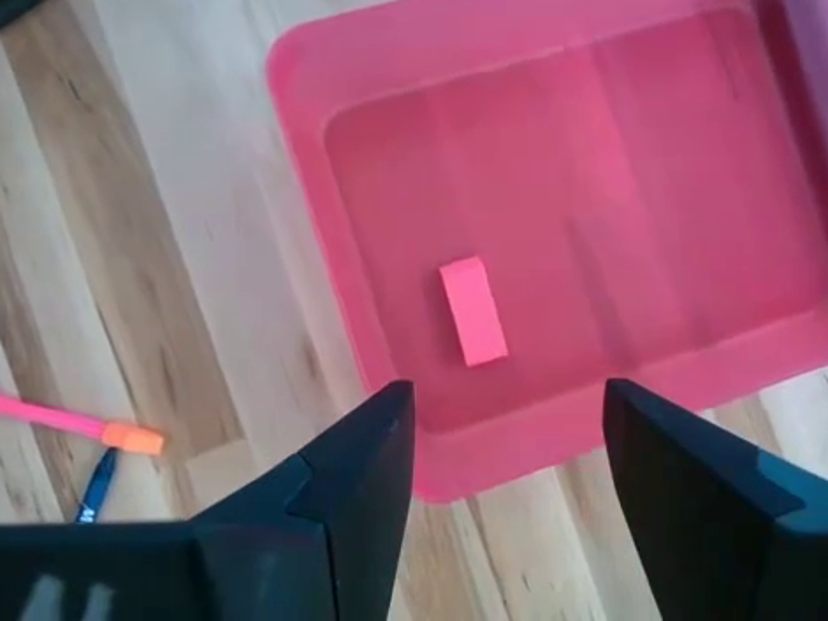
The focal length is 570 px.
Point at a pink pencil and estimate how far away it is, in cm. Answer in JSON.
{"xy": [129, 437], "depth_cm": 25.9}
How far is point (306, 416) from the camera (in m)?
0.27
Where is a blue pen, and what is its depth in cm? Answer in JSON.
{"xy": [106, 468], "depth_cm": 26.0}
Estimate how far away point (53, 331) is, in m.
0.26
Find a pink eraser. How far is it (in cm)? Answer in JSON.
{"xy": [464, 275], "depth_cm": 27.5}
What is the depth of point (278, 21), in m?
0.28
